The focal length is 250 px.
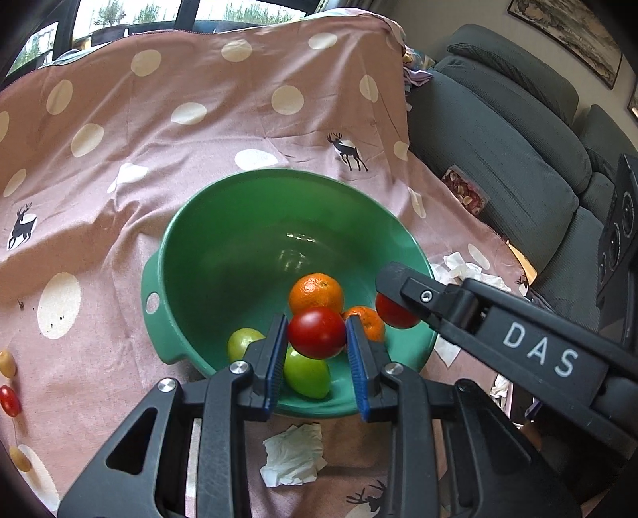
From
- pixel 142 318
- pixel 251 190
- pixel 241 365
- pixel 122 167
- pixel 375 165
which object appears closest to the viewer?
pixel 241 365

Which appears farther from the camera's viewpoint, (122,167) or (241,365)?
(122,167)

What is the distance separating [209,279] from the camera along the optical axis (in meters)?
0.20

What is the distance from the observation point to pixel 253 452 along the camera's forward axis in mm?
127

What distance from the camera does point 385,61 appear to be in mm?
429

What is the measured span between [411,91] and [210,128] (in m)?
0.61

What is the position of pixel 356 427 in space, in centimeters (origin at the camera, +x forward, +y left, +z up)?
(16.5, -3.0, -13.6)

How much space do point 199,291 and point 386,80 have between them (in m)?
0.59

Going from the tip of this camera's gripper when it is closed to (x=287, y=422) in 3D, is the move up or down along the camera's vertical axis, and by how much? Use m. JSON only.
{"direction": "down", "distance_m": 0.087}

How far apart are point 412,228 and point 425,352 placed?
295 millimetres

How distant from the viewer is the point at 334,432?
15.8 centimetres

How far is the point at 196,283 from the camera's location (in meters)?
0.18

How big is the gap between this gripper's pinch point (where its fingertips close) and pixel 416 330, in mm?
91

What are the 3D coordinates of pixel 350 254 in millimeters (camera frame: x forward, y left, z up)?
(262, -33, 7)

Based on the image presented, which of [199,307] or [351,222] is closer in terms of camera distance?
[199,307]

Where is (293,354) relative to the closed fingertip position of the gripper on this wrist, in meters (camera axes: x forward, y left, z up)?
(0.035, 0.018, -0.032)

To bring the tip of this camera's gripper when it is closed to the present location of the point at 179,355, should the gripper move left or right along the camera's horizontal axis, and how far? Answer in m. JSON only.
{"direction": "left", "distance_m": 0.068}

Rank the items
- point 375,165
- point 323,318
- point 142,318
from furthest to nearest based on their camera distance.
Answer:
point 375,165 > point 142,318 > point 323,318

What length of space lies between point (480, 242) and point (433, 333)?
46.2 centimetres

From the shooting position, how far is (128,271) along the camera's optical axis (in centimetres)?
16.2

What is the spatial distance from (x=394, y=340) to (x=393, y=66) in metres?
0.61

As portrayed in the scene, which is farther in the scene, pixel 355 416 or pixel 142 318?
pixel 355 416

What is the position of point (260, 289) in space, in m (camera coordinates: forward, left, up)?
(0.219, 0.054, -0.026)

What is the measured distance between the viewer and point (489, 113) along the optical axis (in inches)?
20.20

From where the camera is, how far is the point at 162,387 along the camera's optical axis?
0.205ft

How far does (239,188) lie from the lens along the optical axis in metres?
0.20

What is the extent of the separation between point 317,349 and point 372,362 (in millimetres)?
36
